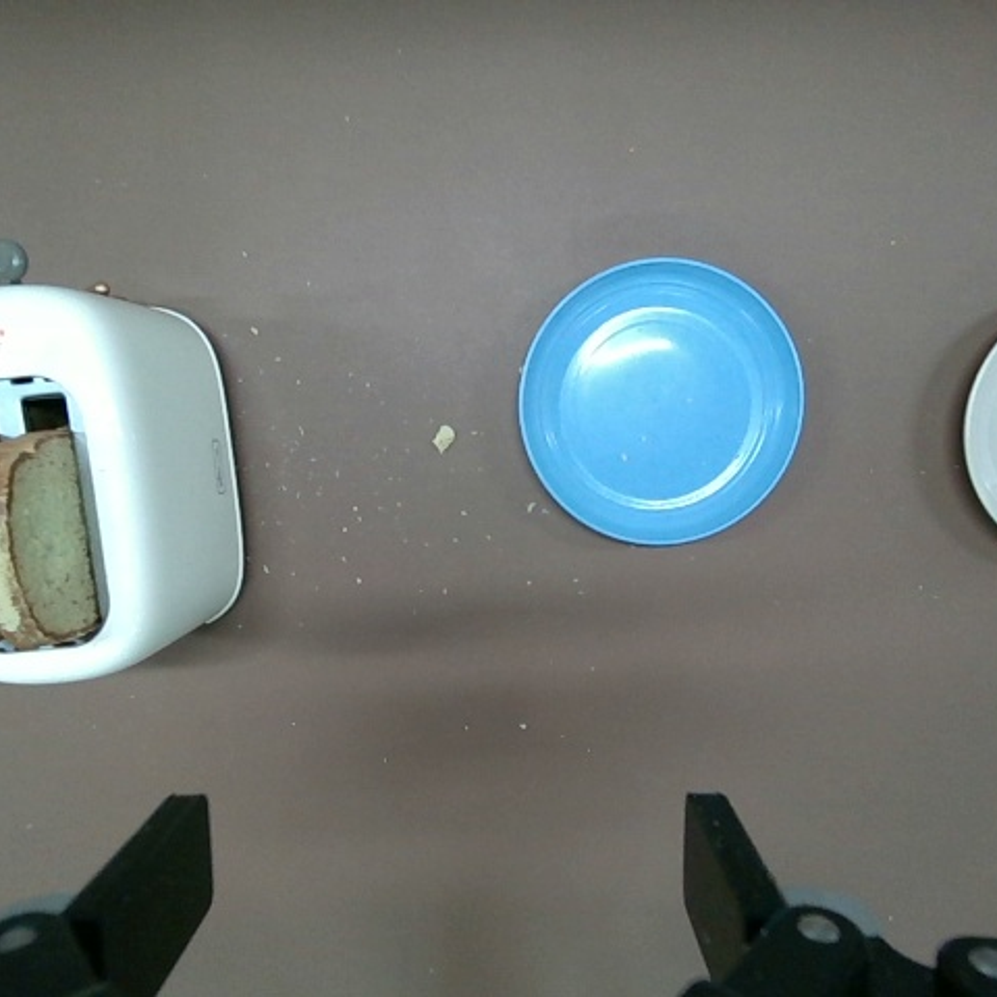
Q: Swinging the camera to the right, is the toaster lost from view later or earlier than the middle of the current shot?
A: earlier
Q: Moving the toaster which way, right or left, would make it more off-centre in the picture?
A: left
